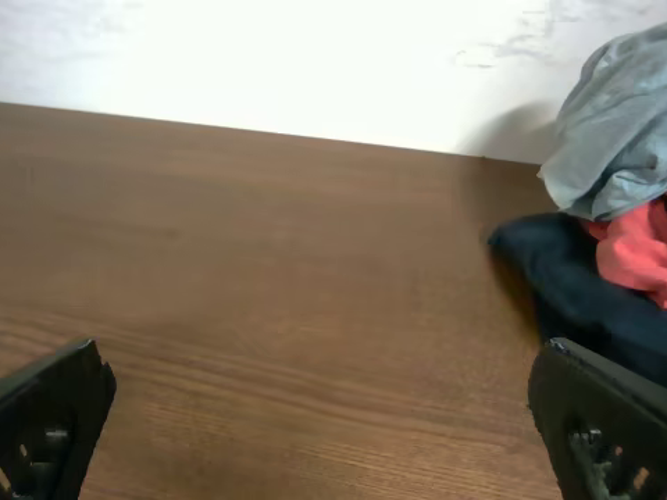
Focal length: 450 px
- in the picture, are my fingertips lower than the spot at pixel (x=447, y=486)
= no
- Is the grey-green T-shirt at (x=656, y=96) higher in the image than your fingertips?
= yes
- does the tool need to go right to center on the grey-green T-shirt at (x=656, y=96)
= yes
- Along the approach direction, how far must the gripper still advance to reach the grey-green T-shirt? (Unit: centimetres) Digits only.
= 24.8
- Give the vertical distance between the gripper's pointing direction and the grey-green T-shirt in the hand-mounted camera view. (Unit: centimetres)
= up by 3.9
